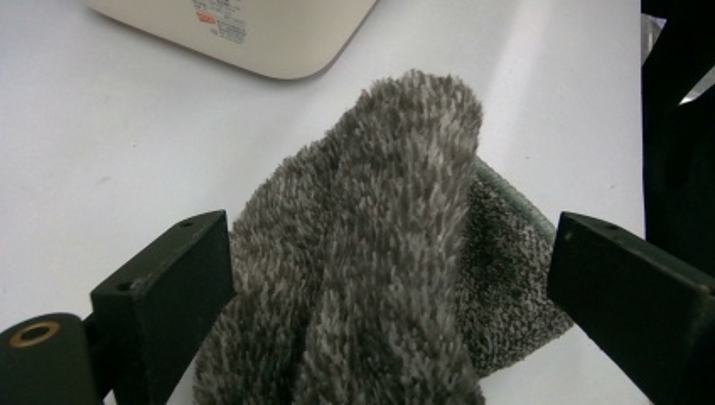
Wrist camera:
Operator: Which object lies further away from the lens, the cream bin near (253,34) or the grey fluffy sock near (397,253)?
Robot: The cream bin.
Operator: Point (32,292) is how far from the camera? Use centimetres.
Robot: 14 cm.
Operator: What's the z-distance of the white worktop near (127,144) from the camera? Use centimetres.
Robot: 18 cm.
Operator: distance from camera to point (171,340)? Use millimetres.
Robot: 67 mm.
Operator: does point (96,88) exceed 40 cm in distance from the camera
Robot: No.
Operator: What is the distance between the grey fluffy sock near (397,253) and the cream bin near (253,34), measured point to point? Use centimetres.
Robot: 15 cm.
